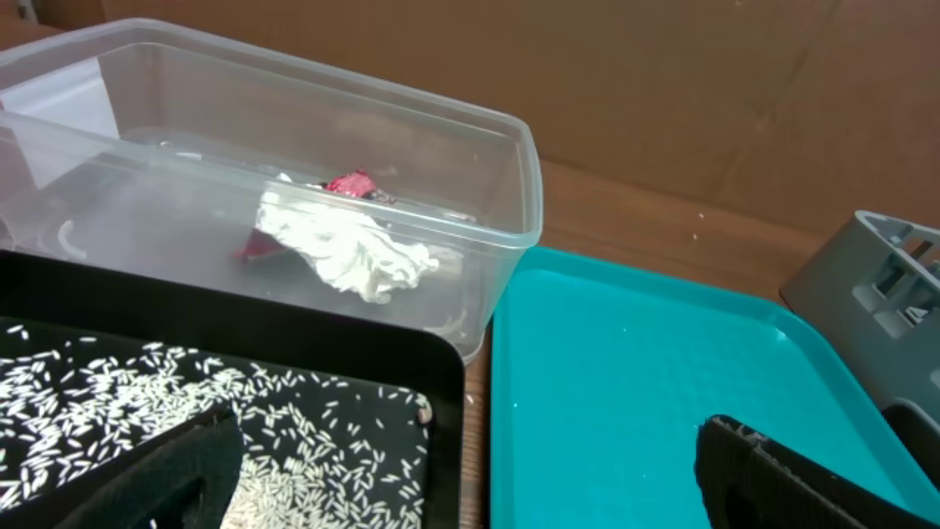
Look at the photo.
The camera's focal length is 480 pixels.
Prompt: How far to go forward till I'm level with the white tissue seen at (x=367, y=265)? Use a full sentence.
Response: For the fingertips to be even with the white tissue seen at (x=367, y=265), the arm must advance 17.2 cm.

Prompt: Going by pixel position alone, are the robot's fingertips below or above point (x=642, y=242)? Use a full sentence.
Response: In the shot, the robot's fingertips are below point (x=642, y=242).

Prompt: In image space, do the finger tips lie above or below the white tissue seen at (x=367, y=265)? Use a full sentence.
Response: The finger tips appear below the white tissue seen at (x=367, y=265) in the photo.

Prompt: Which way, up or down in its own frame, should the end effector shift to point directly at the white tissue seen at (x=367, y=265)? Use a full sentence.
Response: In the gripper's frame, the vertical direction toward the white tissue seen at (x=367, y=265) is down.

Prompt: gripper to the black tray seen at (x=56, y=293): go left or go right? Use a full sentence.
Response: In the photo, the black tray seen at (x=56, y=293) is found to the left of the gripper.

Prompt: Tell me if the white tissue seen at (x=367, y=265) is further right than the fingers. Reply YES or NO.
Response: NO

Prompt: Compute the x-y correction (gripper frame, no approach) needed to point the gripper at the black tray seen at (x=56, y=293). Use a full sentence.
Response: The in-plane displacement from the gripper axis to the black tray seen at (x=56, y=293) amounts to 21.7 cm left and 5.0 cm down.

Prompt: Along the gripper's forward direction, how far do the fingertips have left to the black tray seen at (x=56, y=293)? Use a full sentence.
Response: Projected onto the approach axis, the distance from the fingertips to the black tray seen at (x=56, y=293) comes to 14.4 cm.

